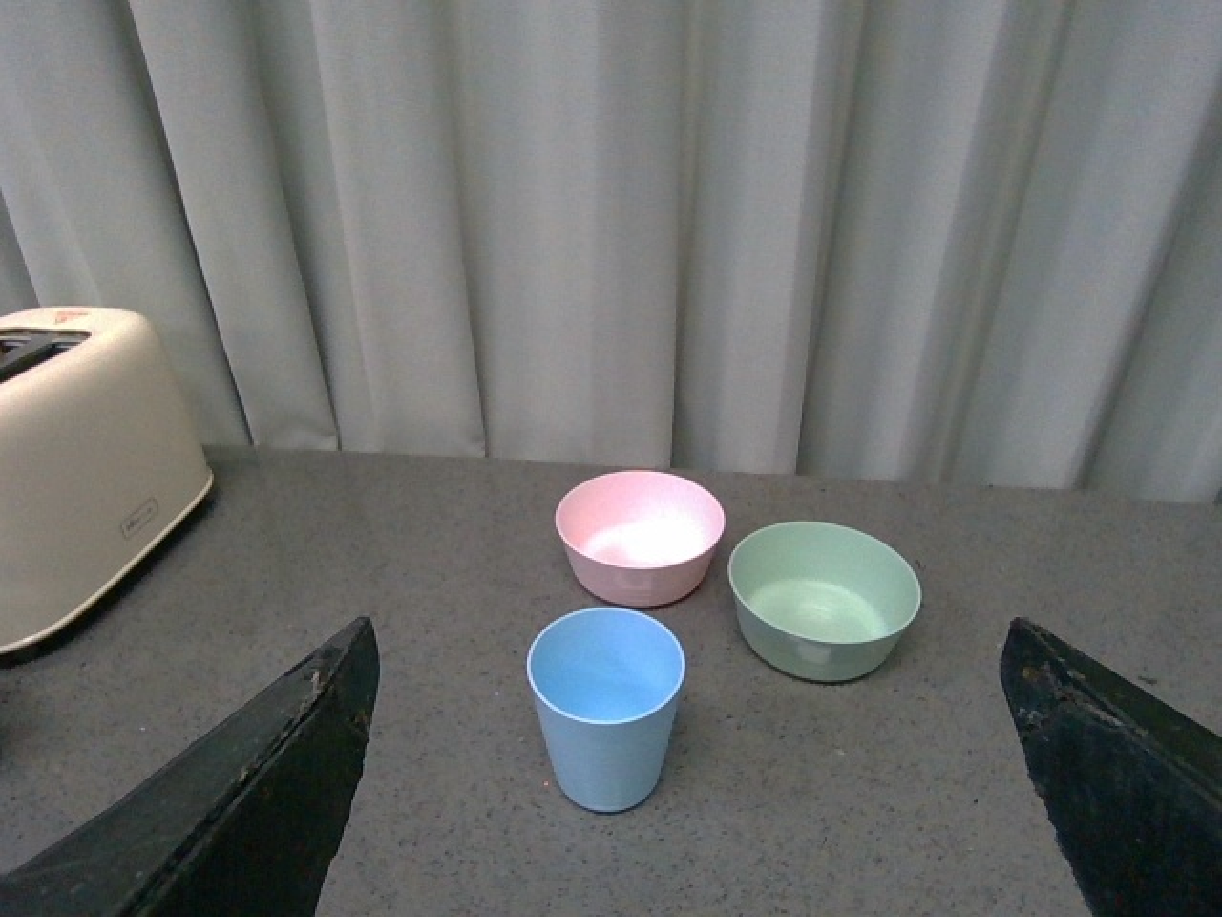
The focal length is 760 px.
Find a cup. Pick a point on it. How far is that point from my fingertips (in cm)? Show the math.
Where the fingertips would meet: pixel (671, 638), depth ≈ 10.0 cm
Cup: pixel (604, 667), depth ≈ 41.3 cm
Ahead = object depth - fingertip depth = 41.3 - 10.0 = 31.3 cm
Right of the fingertips ≈ -1.2 cm
Down from the fingertips ≈ 8.6 cm
Total distance = sqrt(ahead^2 + right^2 + down^2) = sqrt(31.3^2 + (-1.2)^2 + 8.6^2) = 32.5 cm
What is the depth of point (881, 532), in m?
0.599
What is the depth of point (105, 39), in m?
0.526
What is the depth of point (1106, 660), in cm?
47.7
